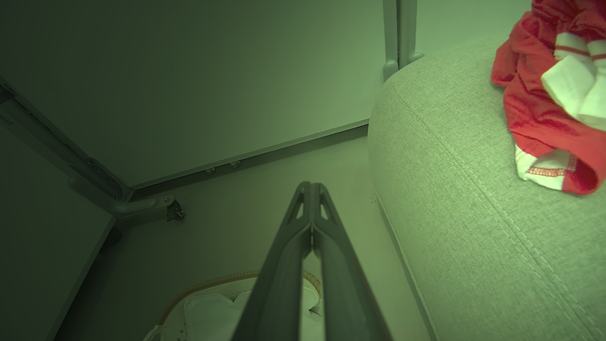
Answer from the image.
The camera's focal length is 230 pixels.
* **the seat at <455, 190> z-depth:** 8.2 inches
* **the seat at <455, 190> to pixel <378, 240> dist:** 12.6 inches
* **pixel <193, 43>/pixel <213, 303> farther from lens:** Pixel <193, 43>
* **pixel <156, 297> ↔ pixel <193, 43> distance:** 23.8 inches
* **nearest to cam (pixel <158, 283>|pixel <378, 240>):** Pixel <378, 240>
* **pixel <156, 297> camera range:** 21.7 inches
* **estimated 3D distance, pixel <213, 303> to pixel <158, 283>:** 11.6 inches
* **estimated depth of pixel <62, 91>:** 21.6 inches
